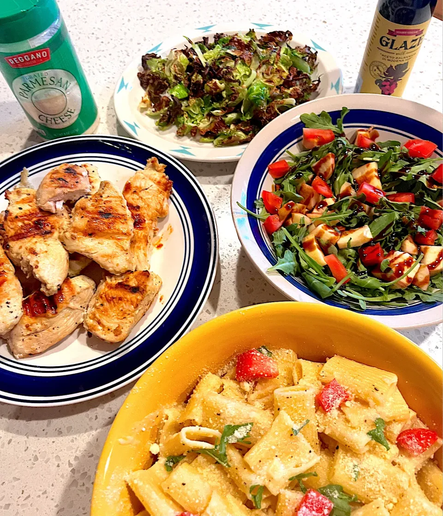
Measured from the camera, the closer of the diced tomato piece seen at column 255, row 366 and the bottle label seen at column 389, row 56 is the diced tomato piece.
The width across the bottle label seen at column 389, row 56 works out to 5.1 cm.
Edge to edge, the diced tomato piece seen at column 255, row 366 spans 2.2 cm.
In real life, the white plate with blue pattern seen at column 188, row 143 is about 25.3 cm long.
The estimated depth of the sliced chicken piece seen at column 146, row 207 from the camera is 50.8 cm.
Between the white plate with blue pattern seen at column 188, row 143 and the basil leaf in pasta seen at column 227, row 439, the one more in the foreground is the basil leaf in pasta.
